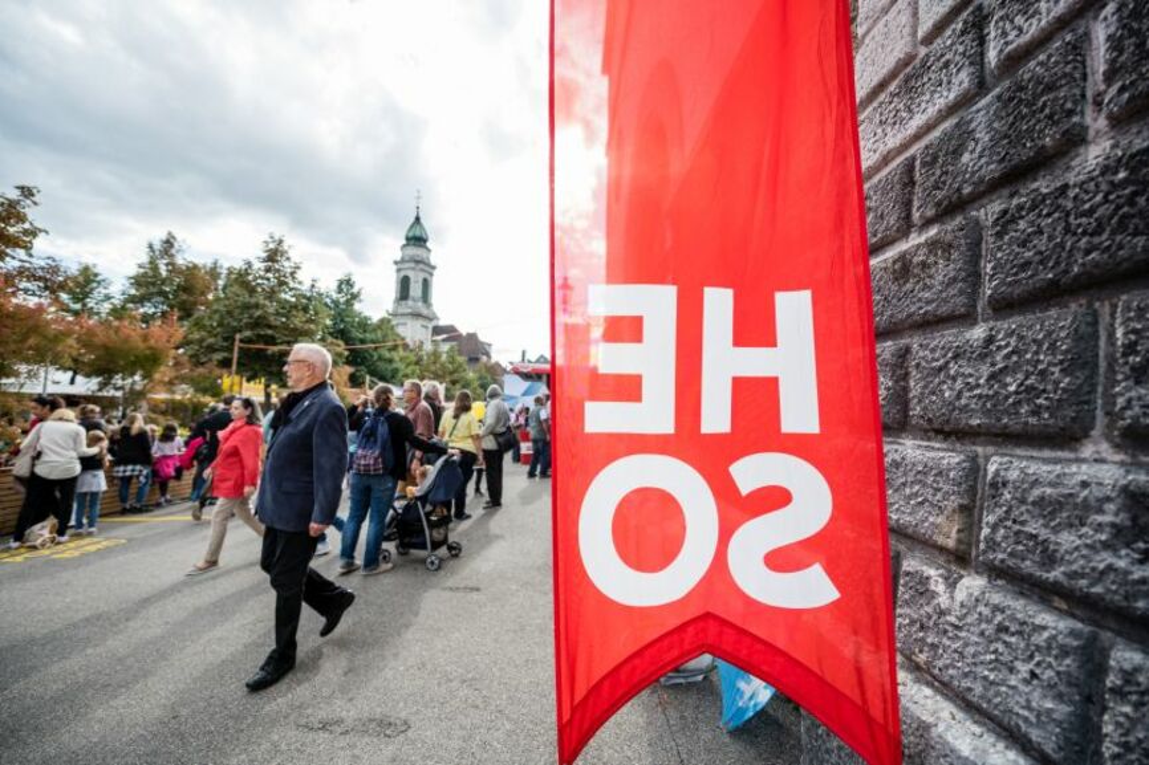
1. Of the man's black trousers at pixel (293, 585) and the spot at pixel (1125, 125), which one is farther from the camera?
man's black trousers at pixel (293, 585)
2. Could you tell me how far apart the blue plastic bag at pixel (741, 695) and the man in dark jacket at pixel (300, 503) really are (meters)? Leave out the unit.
2.4
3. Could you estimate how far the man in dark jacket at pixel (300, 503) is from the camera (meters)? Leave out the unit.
3.2
